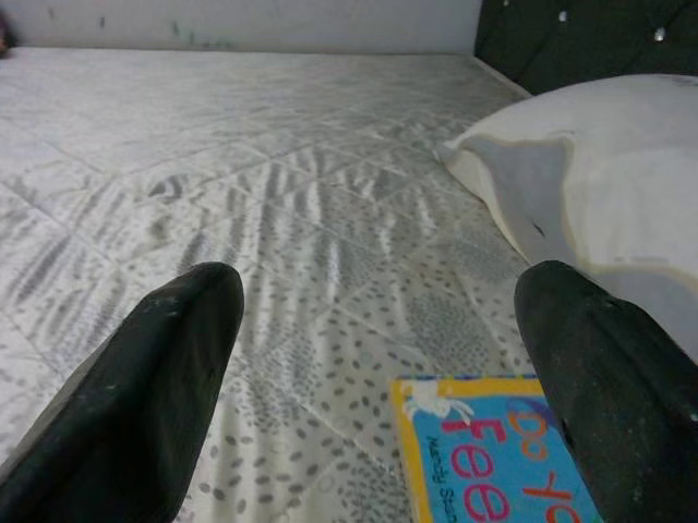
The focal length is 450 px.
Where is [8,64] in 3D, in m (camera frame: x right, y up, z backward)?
(-0.794, 0.452, -1.016)

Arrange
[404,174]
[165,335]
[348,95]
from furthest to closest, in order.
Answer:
[348,95]
[404,174]
[165,335]

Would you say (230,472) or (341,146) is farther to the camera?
(341,146)

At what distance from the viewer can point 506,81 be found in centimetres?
105.2

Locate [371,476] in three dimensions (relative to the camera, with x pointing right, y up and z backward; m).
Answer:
(0.011, -0.136, -0.280)

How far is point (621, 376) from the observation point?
0.066 metres

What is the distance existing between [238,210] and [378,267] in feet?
0.636

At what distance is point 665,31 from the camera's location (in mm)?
641

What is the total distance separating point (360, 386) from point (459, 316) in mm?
123

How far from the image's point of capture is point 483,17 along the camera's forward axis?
1.188m

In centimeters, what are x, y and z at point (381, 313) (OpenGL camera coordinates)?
(2.5, -4.7, -40.2)

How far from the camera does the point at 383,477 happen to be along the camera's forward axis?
279mm

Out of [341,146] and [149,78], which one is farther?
[149,78]

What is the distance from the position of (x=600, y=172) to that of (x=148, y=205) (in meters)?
0.488

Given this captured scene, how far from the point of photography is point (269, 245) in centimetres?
48.1

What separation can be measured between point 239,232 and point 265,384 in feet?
0.706

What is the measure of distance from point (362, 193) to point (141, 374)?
538mm

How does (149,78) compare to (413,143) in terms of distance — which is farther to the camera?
(149,78)

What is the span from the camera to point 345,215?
0.540 meters

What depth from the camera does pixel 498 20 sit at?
1.107 m

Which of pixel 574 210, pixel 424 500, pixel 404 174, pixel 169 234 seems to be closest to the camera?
pixel 424 500

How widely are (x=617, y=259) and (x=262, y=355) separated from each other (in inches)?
11.15

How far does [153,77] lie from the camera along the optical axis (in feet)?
3.196
